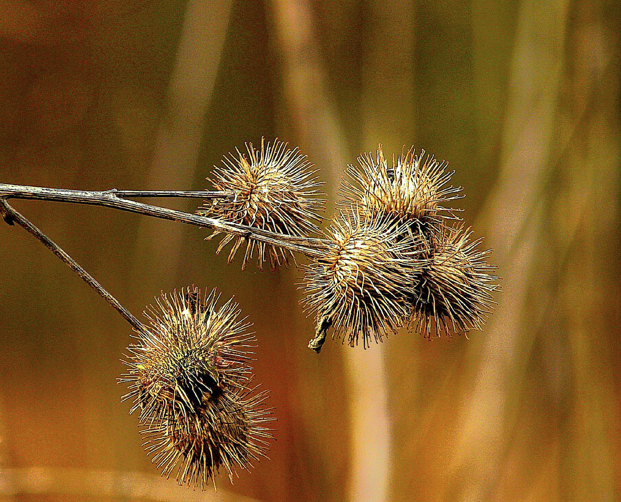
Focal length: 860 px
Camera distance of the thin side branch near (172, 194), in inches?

~5.9 inches

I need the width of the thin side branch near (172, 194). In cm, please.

~0.1 centimeters

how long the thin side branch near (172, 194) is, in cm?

~2.3 centimeters

